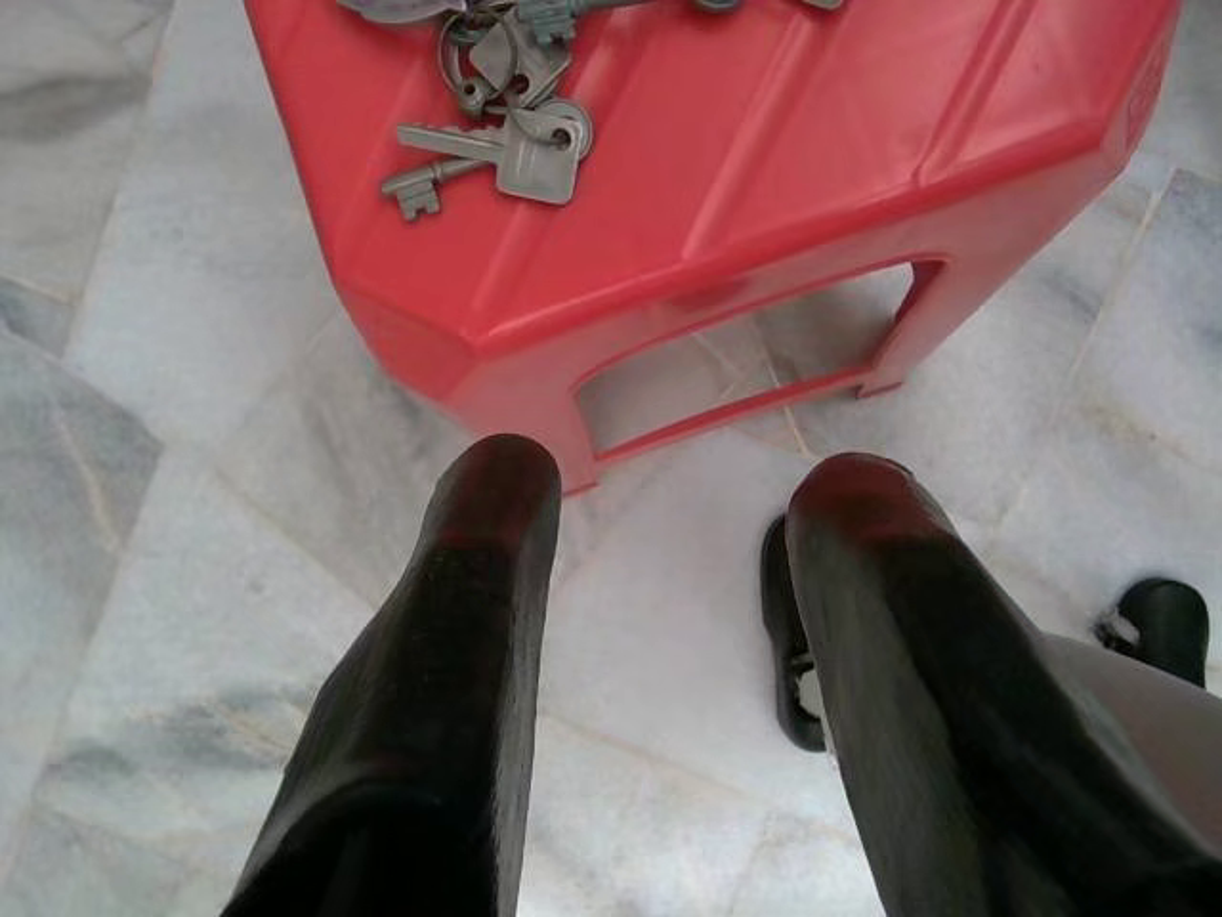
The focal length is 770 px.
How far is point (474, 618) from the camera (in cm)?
6.5
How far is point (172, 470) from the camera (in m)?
0.698
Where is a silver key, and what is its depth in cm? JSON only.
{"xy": [531, 148], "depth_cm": 21.3}
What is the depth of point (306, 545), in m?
0.681
